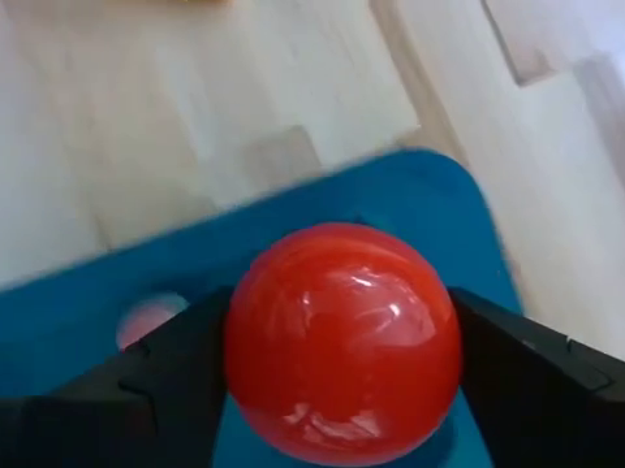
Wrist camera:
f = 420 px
> How much farther from the viewer is the spot at [145, 195] than the red ball near [343, 341], in cm?
8.4
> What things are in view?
A shiny red ball, black gripper fingers, a flat blue surface with a rounded corner, a small pinkish object and a pale wooden surface are in view.
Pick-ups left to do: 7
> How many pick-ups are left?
There are 7 pick-ups left to do.
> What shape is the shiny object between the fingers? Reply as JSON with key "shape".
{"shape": "round"}
> Looking at this photo, what's the depth of the spot at [525, 211], in cm?
17.2
> So how far away from us is the spot at [142, 349] in this picture, in cm?
7.1
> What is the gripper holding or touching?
A shiny red ball
> Distance, the red ball near [343, 341] to the spot at [142, 349], in cm?
3.5
